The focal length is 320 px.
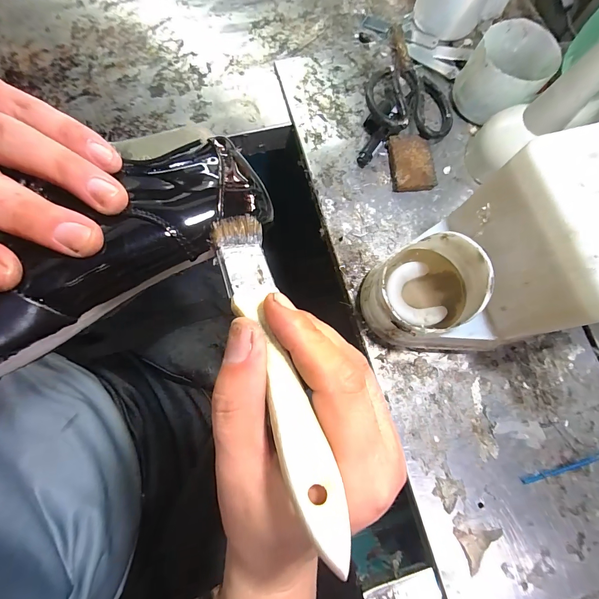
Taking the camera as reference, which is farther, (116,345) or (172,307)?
(172,307)

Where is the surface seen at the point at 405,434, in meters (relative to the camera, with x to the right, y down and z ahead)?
(0.105, 0.134, 0.315)

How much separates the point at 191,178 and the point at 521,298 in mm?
262

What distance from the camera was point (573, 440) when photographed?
1.039ft

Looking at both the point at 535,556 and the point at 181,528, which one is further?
the point at 181,528

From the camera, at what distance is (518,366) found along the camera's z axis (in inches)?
13.07

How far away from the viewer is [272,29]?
44.4 cm

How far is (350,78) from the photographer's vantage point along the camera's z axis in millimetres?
414

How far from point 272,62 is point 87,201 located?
398 millimetres

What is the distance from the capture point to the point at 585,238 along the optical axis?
19.5cm

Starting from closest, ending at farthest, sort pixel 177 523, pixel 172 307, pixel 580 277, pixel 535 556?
pixel 580 277, pixel 535 556, pixel 177 523, pixel 172 307

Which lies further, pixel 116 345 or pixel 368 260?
pixel 116 345

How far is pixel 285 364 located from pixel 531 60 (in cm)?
49.0

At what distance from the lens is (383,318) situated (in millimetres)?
299

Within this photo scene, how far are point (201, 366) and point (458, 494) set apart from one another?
0.320m

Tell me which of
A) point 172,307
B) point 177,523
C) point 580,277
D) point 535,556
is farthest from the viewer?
point 172,307

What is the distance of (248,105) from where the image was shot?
41.1 centimetres

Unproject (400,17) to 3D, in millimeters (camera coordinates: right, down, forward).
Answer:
(143, -398, 448)

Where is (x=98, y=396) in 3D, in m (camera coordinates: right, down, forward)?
(-0.209, 0.101, 0.330)

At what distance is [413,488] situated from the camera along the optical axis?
0.994ft

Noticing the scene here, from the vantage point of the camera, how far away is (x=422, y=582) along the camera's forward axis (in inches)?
11.61

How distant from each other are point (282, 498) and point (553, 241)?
0.761 ft

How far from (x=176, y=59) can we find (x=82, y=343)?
0.388m
